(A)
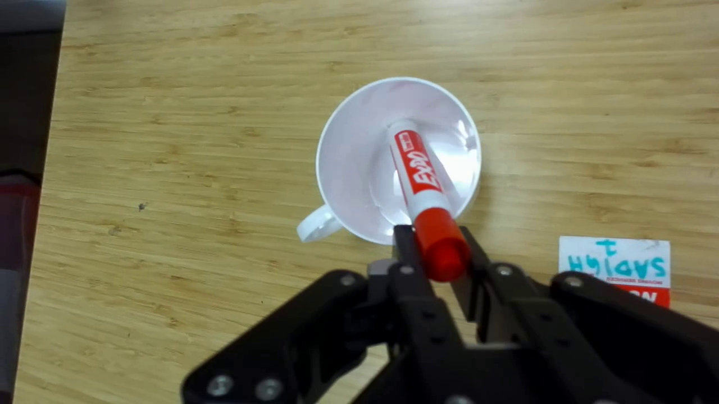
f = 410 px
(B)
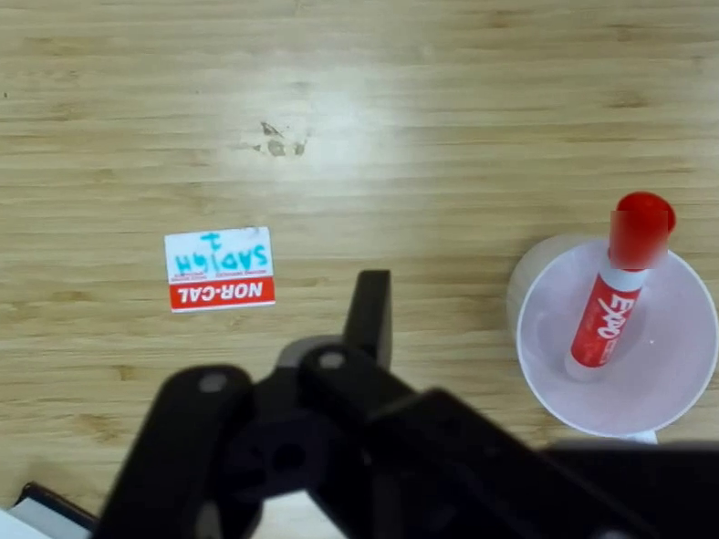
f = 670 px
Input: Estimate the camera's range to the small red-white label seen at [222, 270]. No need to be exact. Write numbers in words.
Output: thirty-three centimetres
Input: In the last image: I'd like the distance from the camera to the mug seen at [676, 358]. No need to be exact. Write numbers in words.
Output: twenty-six centimetres
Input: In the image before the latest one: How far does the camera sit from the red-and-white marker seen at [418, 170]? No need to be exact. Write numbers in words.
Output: nineteen centimetres
